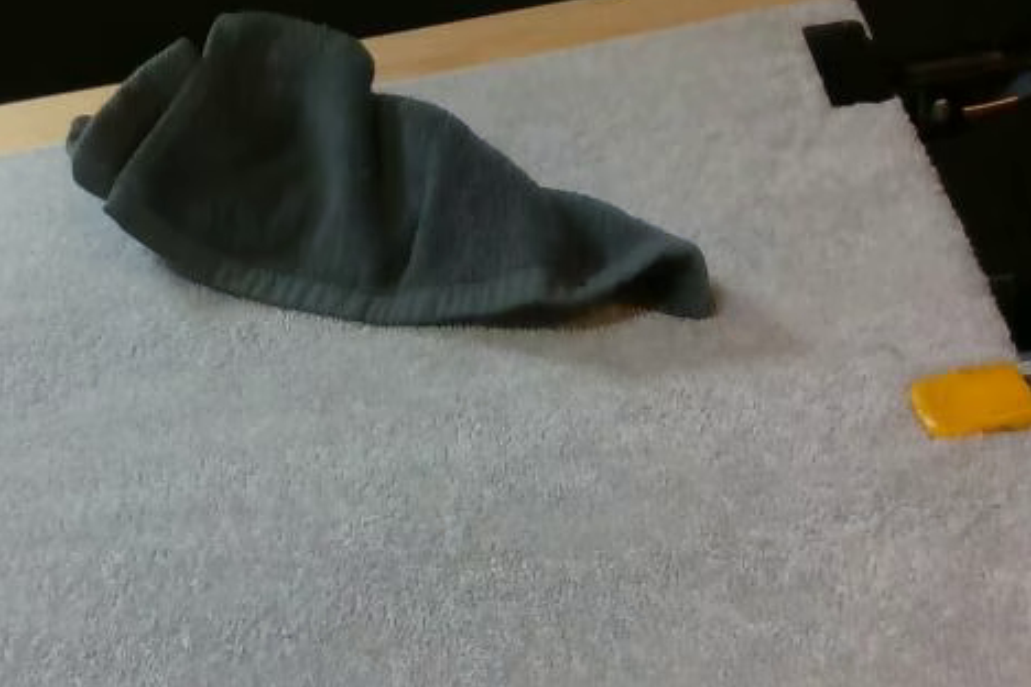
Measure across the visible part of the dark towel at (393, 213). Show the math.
Real size ≈ 9.9 cm
Edge pixels: (333, 313), (452, 118)
Size in pixels = sqrt((452 - 333)^2 + (313 - 118)^2) = 228 px
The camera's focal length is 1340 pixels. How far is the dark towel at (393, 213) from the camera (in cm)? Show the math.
Depth = focal length * real size / size in pixels = 1340 * 9.9 / 228 = 58.2 cm
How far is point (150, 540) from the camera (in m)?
0.478
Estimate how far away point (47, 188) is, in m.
0.673
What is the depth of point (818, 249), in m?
0.511
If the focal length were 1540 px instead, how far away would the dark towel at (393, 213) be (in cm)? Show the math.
Depth = focal length * real size / size in pixels = 1540 * 9.9 / 228 = 66.9 cm
